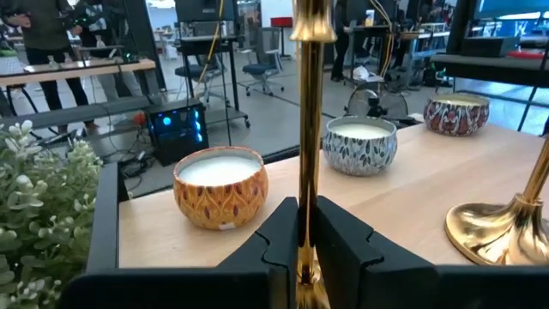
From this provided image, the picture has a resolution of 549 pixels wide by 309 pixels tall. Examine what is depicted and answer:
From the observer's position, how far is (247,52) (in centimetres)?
479.1

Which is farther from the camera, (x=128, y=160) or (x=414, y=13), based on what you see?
(x=414, y=13)

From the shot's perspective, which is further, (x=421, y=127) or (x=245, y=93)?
(x=245, y=93)

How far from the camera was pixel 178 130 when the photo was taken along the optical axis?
254.1 centimetres

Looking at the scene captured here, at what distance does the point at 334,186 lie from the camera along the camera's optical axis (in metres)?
0.223

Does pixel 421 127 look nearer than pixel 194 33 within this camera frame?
Yes

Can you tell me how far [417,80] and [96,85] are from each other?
494.1 cm

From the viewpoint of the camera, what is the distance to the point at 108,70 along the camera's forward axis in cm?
223.3

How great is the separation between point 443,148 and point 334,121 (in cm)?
12.2

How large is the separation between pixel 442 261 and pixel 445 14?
21.152 feet

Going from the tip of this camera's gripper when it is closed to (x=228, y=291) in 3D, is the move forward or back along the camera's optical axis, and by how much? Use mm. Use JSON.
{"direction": "back", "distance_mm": 74}

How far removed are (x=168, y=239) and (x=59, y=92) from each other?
3.297 meters

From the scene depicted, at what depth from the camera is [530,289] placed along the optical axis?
0.035 metres

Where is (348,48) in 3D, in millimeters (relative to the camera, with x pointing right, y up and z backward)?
(1347, 2033, -5161)

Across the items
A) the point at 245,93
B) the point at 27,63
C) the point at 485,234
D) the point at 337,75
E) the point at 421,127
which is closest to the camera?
the point at 485,234

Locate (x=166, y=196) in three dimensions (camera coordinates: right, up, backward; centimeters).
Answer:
(-8.7, -3.1, -22.0)

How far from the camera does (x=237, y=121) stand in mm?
3561

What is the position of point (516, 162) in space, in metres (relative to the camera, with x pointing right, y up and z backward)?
(0.217, -0.005, -0.248)

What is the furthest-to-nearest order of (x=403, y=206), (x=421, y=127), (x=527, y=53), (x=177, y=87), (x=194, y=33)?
1. (x=177, y=87)
2. (x=194, y=33)
3. (x=527, y=53)
4. (x=421, y=127)
5. (x=403, y=206)

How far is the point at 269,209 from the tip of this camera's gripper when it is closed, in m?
0.094

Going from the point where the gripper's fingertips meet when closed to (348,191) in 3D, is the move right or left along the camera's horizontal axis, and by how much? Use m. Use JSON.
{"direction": "right", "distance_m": 0.046}

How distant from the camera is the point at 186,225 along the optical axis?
188 mm

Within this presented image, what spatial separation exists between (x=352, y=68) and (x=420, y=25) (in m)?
1.434

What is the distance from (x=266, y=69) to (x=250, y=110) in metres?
0.985

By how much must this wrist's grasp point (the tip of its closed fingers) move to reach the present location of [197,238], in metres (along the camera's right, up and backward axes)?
(-0.060, -0.032, -0.066)

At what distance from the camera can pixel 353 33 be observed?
4.798 m

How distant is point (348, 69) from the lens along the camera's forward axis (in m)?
5.310
